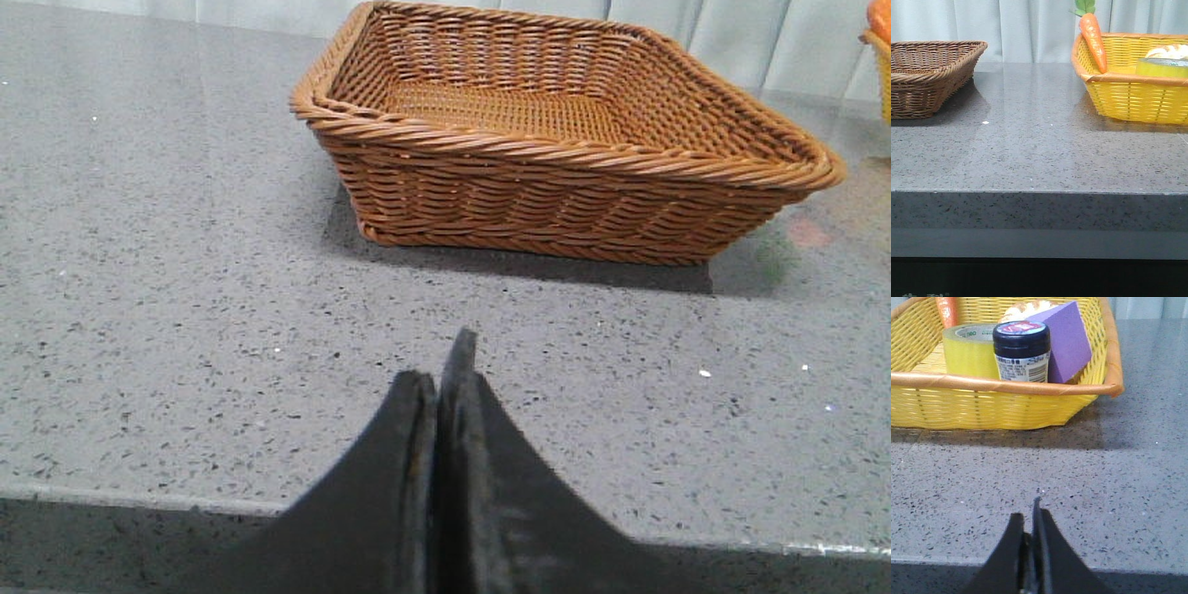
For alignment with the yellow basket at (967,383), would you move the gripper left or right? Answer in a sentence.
I'd say left.
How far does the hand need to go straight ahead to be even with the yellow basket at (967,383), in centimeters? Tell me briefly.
14.0 cm more.
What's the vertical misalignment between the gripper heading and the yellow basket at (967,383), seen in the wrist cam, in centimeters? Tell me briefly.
Just 3.1 cm up.
